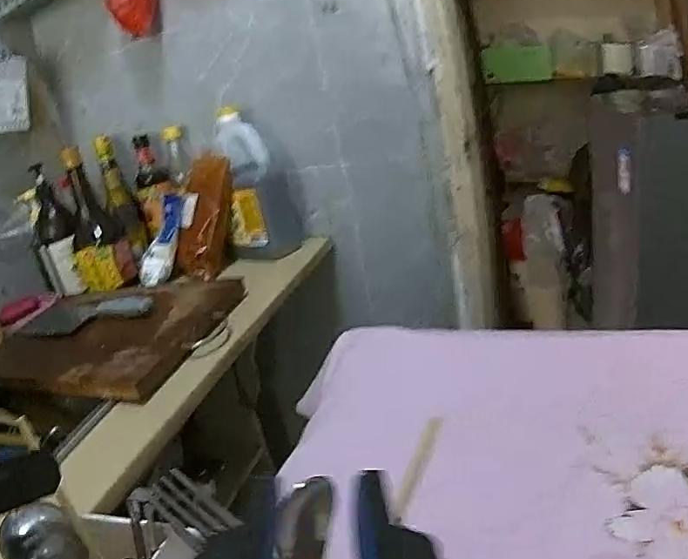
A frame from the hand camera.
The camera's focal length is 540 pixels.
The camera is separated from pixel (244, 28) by 80.1 cm.
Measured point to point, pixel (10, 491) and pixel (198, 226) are 70.0 cm apart.
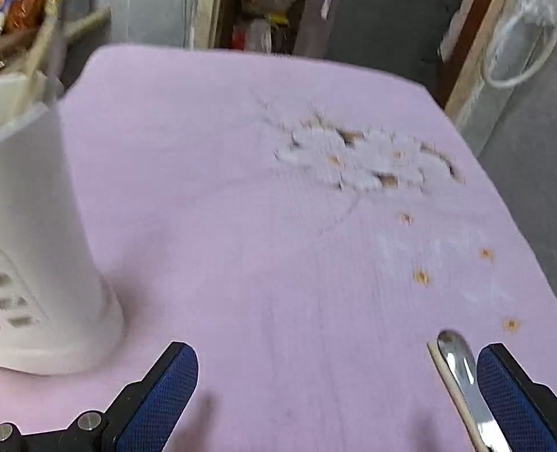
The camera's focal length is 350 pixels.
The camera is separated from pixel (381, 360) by 17.4 cm.
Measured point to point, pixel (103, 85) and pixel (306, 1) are 129.8 cm apart.
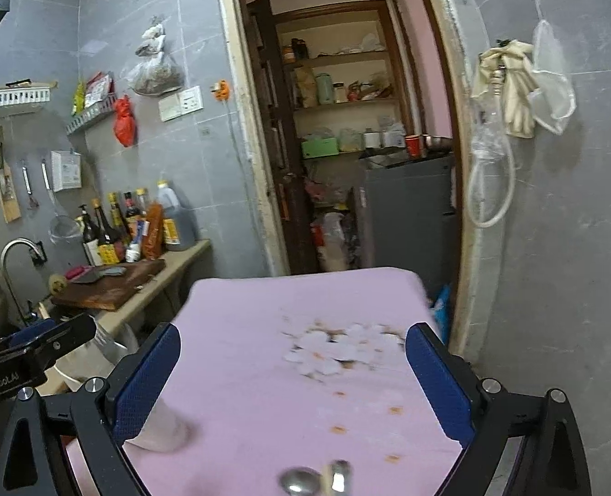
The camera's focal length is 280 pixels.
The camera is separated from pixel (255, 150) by 86.4 cm.
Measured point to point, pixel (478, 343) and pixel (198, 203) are 127.8 cm apart.
